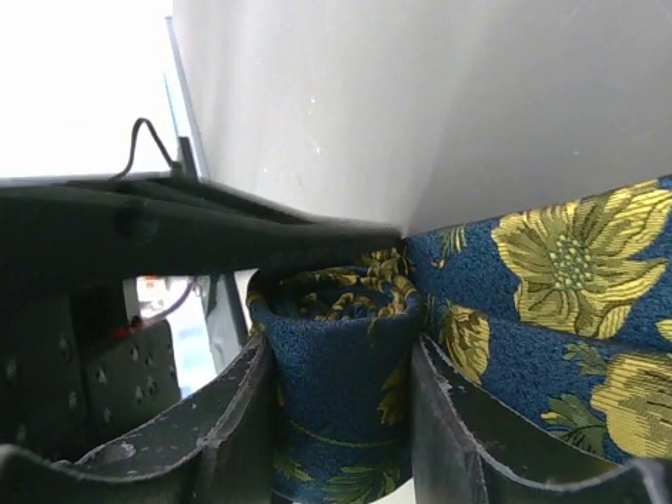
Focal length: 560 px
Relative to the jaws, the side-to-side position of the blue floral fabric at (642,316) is 49 millimetres to the right.
